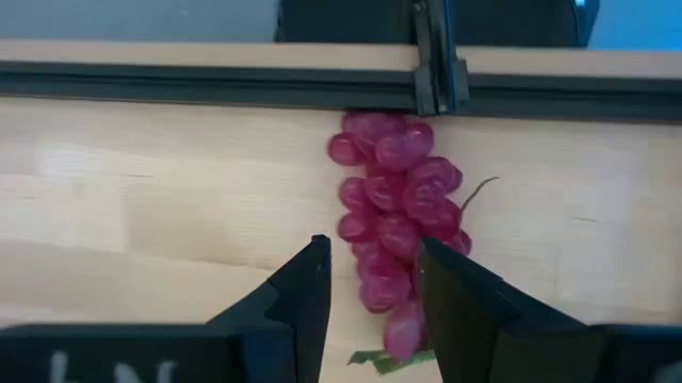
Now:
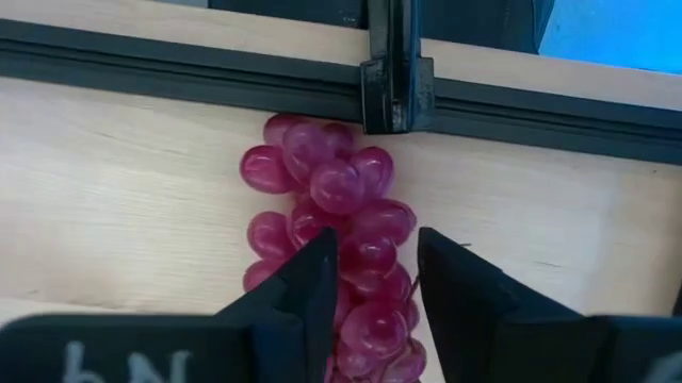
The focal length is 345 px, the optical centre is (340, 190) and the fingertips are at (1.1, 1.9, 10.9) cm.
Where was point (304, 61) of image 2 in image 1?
[371, 70]
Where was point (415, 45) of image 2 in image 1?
[451, 51]
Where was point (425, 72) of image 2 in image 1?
[461, 70]
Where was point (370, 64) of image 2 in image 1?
[420, 68]
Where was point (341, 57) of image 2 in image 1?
[397, 66]
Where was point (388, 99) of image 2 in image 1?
[434, 91]
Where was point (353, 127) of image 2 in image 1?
[411, 115]
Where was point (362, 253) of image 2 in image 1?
[420, 196]
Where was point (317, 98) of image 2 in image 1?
[382, 95]
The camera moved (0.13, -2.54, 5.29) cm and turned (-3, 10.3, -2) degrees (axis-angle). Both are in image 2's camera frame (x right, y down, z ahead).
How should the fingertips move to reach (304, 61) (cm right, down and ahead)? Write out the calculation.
In image 1: (371, 70)
Lens distortion: small, but the shift is too small to rely on once the turn is undone
Depth by eye ≈ 12.8 cm
Right of the camera = (x - centre x) × depth / focal length = (304 - 340) × 12.8 / 345 = -1.3 cm
Down from the camera = (y - centre y) × depth / focal length = (61 - 190) × 12.8 / 345 = -4.8 cm
Offset = (right, down, depth) - fingertips = (-1.3, -4.8, 12.8) - (1.1, 1.9, 10.9) = (-2.4, -6.7, 1.9) cm
Between the fingers? no
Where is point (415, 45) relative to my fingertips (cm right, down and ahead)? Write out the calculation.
In image 1: (451, 51)
Lens distortion: small, but the shift is too small to rely on once the turn is undone
Depth by eye ≈ 11.8 cm
Right of the camera = (x - centre x) × depth / focal length = (415 - 340) × 11.8 / 345 = 2.6 cm
Down from the camera = (y - centre y) × depth / focal length = (45 - 190) × 11.8 / 345 = -5.0 cm
Offset = (right, down, depth) - fingertips = (2.6, -5.0, 11.8) - (1.1, 1.9, 10.9) = (1.5, -6.9, 0.9) cm
Between the fingers? no
